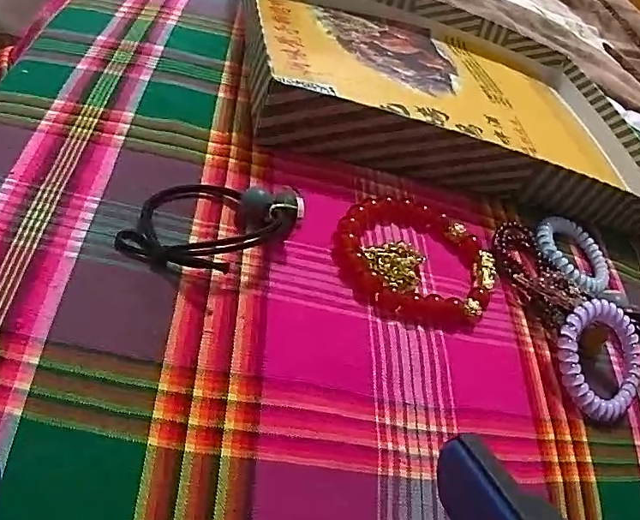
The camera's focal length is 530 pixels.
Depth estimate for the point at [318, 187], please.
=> 0.236 meters
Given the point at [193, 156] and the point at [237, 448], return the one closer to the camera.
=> the point at [237, 448]
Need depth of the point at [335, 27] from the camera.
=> 0.370 meters
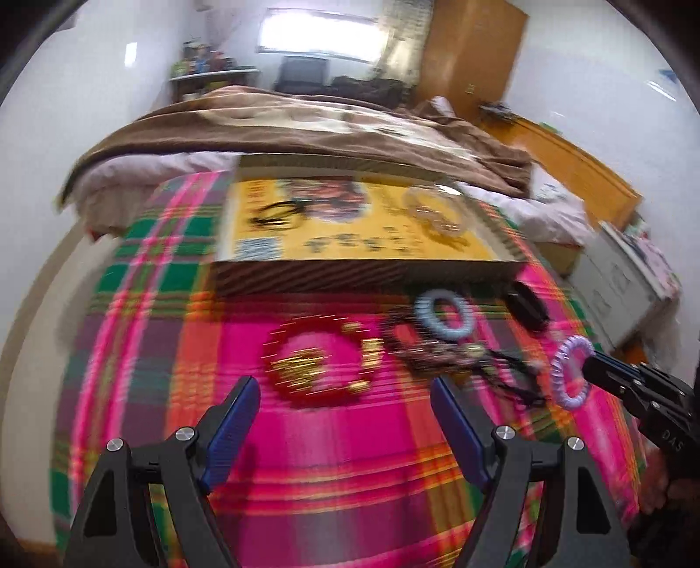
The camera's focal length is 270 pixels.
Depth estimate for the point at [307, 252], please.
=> 0.235 meters
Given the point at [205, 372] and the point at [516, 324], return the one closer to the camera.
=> the point at [205, 372]
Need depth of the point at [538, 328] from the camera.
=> 0.229 meters
